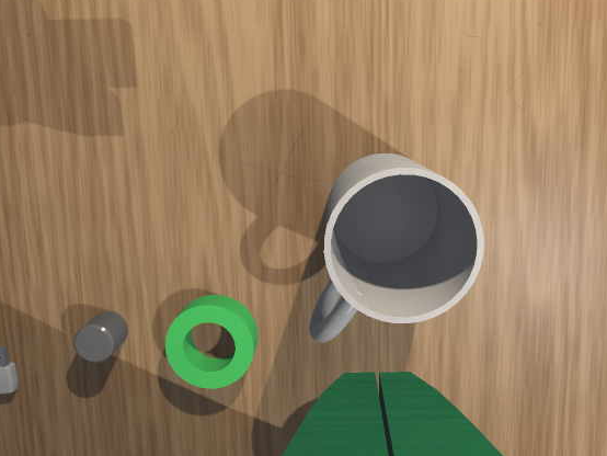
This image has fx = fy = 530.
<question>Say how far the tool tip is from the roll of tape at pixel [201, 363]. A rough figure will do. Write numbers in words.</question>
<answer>twenty-two centimetres</answer>
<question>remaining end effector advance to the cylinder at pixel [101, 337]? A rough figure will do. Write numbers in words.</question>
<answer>seventeen centimetres</answer>
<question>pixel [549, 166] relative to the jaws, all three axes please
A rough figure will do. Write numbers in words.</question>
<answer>right by twelve centimetres, up by four centimetres and forward by twenty centimetres</answer>
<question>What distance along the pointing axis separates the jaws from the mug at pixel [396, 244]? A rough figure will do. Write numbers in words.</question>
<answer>nineteen centimetres</answer>
